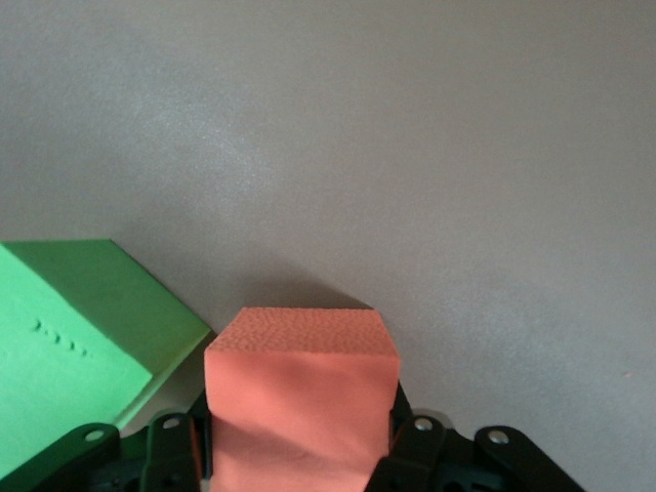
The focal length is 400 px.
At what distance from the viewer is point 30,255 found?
0.403 feet

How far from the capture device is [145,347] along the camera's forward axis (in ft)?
0.428

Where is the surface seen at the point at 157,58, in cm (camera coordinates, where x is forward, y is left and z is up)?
(17.2, 7.6, 8.4)

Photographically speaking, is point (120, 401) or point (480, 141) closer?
point (120, 401)

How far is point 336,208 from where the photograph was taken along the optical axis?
178 mm

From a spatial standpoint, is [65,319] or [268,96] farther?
[268,96]

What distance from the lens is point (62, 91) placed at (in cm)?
17.2

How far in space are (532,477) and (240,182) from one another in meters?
0.147

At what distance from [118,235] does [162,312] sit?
4.5 centimetres

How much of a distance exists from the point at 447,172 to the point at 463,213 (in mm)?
20

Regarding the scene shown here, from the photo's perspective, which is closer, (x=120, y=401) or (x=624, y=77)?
(x=120, y=401)

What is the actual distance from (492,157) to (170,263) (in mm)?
153

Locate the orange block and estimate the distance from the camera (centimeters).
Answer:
(301, 374), 11.5 centimeters

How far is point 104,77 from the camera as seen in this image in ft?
0.563

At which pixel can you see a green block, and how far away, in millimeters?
[71, 339], 120 millimeters

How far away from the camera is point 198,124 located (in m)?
0.174

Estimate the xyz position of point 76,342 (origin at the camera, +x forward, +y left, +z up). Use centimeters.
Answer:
(12.0, 7.8, -2.8)

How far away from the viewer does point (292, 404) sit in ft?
0.382

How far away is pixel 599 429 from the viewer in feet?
0.618
